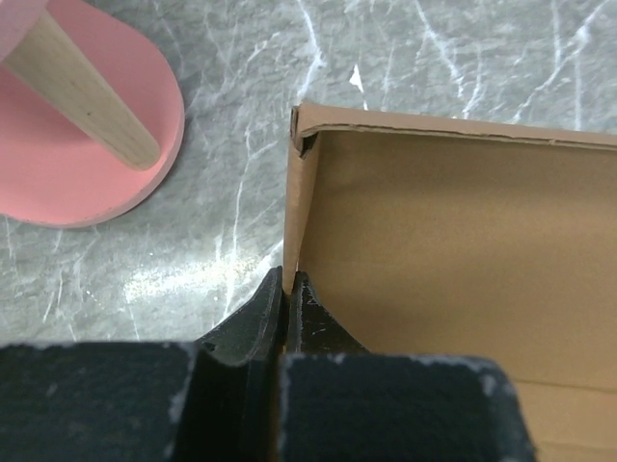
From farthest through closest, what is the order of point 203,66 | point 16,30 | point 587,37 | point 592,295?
point 587,37 > point 203,66 > point 592,295 > point 16,30

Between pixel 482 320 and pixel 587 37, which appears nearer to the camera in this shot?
pixel 482 320

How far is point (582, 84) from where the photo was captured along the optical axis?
35.8 centimetres

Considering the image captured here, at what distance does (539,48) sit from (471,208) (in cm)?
30.7

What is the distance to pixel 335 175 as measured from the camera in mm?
144

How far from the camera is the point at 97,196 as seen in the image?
11.13 inches

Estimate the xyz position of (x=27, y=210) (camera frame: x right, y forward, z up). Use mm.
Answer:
(-209, 278, 17)

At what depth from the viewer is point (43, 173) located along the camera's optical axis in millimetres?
281

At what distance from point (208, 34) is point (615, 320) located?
1.215ft

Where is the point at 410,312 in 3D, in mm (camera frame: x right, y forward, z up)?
(50, 183, -38)

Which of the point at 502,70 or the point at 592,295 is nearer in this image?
the point at 592,295

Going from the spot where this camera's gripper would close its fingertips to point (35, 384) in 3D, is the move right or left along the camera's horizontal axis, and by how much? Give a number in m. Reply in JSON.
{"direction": "left", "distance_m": 0.017}

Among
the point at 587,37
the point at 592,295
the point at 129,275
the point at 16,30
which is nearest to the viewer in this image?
the point at 16,30

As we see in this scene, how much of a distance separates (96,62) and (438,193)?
0.981 ft

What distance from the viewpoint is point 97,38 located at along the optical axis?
309mm

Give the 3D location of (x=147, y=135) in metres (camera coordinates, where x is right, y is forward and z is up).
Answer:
(-0.114, 0.268, 0.070)

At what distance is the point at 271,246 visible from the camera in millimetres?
314

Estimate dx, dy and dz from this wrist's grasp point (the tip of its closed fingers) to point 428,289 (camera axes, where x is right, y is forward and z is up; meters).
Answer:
(0.063, 0.028, -0.009)

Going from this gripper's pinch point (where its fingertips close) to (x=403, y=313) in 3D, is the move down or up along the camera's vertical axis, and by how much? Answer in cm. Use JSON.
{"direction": "down", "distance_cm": 2.1}

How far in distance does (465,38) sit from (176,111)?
0.909 ft

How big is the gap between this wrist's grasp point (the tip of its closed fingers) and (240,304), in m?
0.168

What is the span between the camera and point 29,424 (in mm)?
30

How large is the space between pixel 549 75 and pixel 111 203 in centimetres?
40.7

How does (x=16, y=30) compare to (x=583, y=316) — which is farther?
(x=583, y=316)

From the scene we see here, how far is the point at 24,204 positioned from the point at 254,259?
0.577 feet

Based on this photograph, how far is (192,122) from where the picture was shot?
0.328 m

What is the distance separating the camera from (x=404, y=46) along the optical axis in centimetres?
35.3
